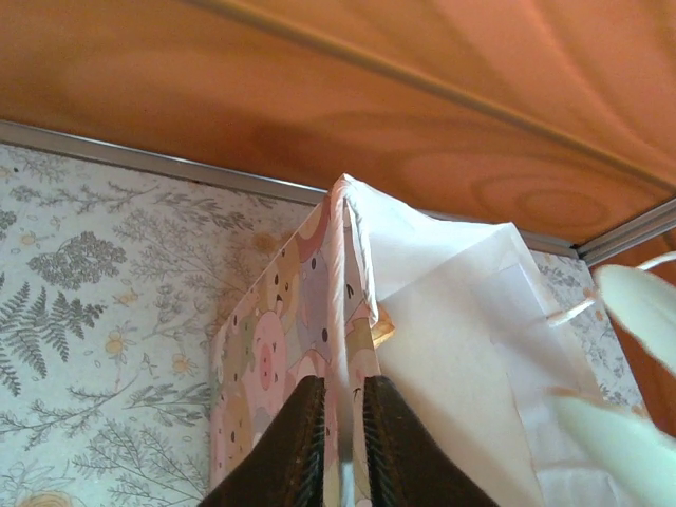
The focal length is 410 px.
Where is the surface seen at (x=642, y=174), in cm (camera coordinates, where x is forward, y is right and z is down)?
(64.2, 47.9, -12.2)

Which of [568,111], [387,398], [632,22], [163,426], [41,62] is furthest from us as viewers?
[568,111]

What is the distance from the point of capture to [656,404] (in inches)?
27.28

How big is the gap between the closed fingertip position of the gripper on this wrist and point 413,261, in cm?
16.9

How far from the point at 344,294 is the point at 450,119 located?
394 mm

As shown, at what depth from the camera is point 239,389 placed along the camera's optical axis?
28.3 centimetres

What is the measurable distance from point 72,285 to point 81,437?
0.417 feet

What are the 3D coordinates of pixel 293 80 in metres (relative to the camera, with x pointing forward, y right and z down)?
(0.422, -0.047, -0.176)

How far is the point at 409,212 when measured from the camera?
0.676 ft

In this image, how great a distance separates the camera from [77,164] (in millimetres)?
410

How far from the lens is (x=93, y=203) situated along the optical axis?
40.0 centimetres

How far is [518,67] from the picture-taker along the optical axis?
0.440 meters

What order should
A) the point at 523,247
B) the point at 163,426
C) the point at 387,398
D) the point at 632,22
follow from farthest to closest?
the point at 632,22, the point at 163,426, the point at 523,247, the point at 387,398

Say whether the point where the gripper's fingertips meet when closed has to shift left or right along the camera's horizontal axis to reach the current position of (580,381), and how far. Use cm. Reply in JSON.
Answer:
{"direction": "right", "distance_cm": 12.5}

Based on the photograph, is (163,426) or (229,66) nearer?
(163,426)

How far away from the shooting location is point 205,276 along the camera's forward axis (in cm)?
42.0

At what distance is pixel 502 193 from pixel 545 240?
198mm

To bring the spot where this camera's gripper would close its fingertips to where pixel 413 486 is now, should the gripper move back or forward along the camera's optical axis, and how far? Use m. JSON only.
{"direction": "back", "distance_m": 0.044}

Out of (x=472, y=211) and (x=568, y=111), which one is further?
(x=472, y=211)

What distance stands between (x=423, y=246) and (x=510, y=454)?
0.435 ft

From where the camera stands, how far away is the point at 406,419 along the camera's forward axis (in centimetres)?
6.8

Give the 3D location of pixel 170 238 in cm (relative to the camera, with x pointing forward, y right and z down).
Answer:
(42.1, -17.2, -1.5)

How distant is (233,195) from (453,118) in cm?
27.9

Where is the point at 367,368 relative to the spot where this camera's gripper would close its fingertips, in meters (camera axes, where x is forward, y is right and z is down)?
(0.059, 0.009, 0.011)

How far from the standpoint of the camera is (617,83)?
0.474 meters

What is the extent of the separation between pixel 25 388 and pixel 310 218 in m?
0.273

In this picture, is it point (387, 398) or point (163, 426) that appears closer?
point (387, 398)
